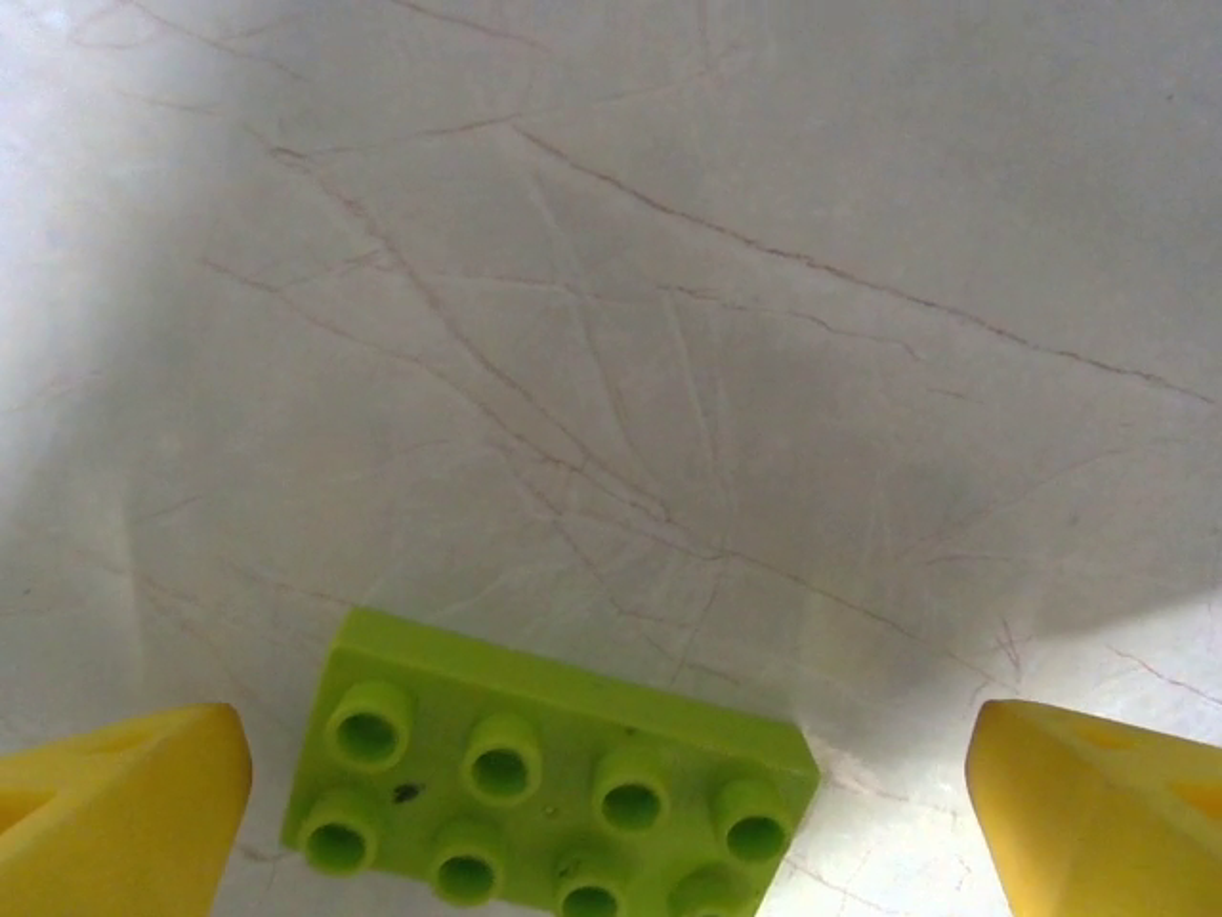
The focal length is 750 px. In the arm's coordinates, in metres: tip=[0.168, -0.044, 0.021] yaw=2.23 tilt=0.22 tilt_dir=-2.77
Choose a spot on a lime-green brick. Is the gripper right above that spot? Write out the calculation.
Lime-green brick: at (550, 780)
Spot straight below the gripper: (606, 744)
Error right in the picture ≈ -0.006 m
Error up in the picture ≈ -0.007 m
Picture right, in the arm's axes = (cos(yaw), sin(yaw)) = (cos(2.23), sin(2.23)) = (-0.612, 0.790)
Picture up, in the arm's axes = (-sin(yaw), cos(yaw)) = (-0.790, -0.612)
Move = error right × picture right + error up × picture up = -0.006 × (-0.612, 0.790) + (-0.007) × (-0.790, -0.612) = (0.009, 0.000) m
Goal = tip + move = (0.168, -0.044) + (0.009, 0.000) = (0.177, -0.044) m
Distance to move = √(0.009² + 0.000²) = 0.009 m
Lined up (within 0.02 m)? 0.009 < 0.02, so yes
